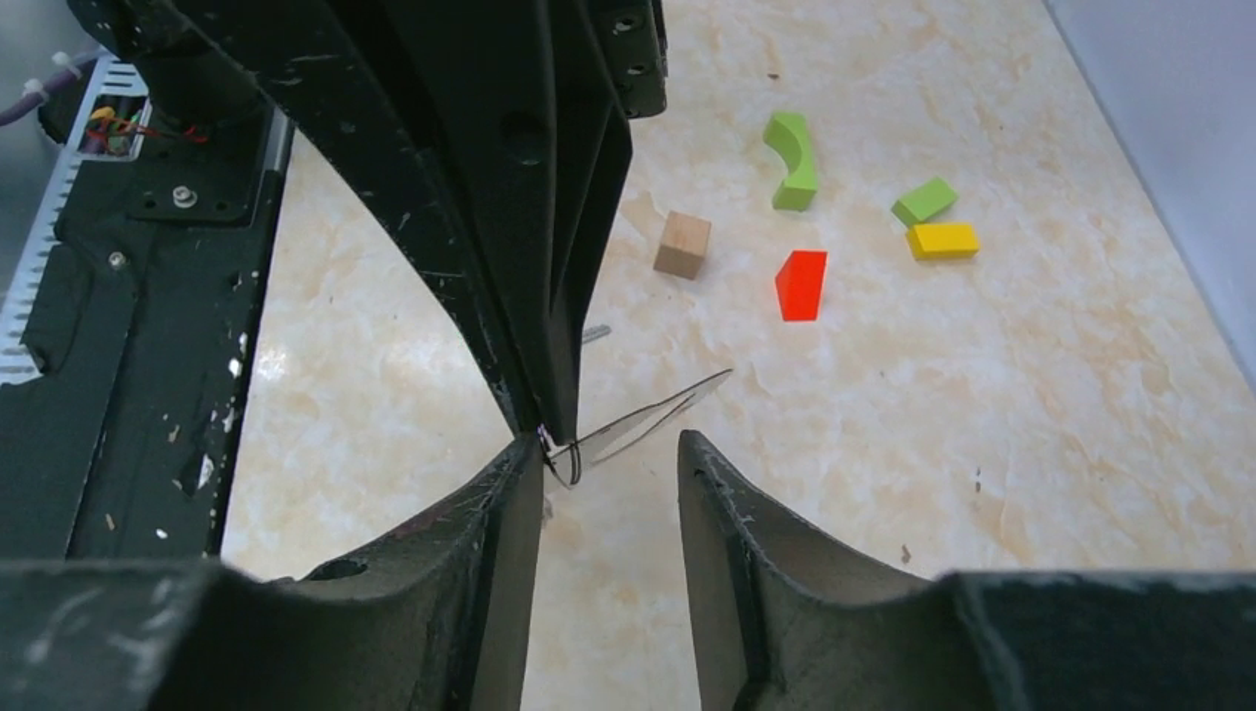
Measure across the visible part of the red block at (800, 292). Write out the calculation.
Real span ≈ 4.8 cm
Edges: (800, 251), (800, 320)
Apparent span = 320 - 251 = 69 px
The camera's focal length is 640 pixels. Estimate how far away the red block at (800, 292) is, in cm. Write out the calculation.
Distance = focal length · real span / apparent span = 640 · 4.8 / 69 = 44.5 cm
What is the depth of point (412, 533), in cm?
8.8
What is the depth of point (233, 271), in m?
0.39
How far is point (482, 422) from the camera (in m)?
0.38
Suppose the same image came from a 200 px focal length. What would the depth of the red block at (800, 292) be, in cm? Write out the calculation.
Distance = focal length · real span / apparent span = 200 · 4.8 / 69 = 13.9 cm
